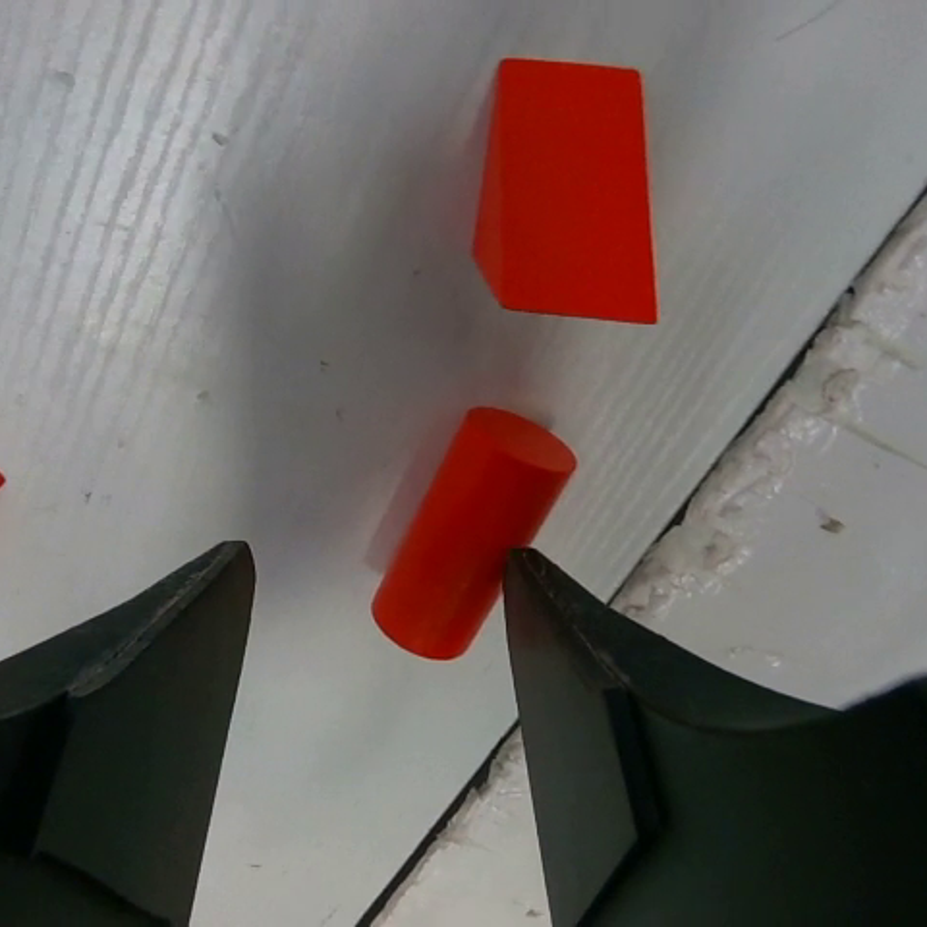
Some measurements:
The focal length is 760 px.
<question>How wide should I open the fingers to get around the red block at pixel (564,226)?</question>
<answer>2.7 centimeters</answer>
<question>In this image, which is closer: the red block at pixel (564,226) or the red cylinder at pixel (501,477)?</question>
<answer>the red block</answer>
